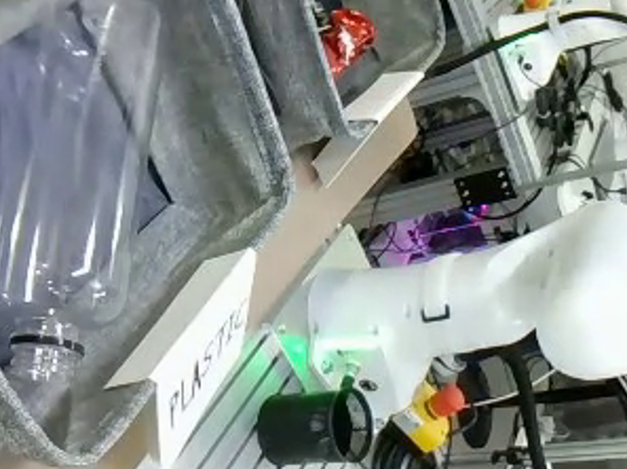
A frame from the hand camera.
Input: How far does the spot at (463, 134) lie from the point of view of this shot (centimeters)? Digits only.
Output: 165.8
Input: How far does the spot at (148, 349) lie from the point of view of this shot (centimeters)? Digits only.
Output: 44.9
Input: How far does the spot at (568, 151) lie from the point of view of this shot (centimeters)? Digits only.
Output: 177.3
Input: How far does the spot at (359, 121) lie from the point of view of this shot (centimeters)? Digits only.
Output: 66.8
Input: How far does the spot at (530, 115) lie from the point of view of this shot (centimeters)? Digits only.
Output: 166.5
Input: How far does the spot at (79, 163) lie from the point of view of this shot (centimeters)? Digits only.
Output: 48.9
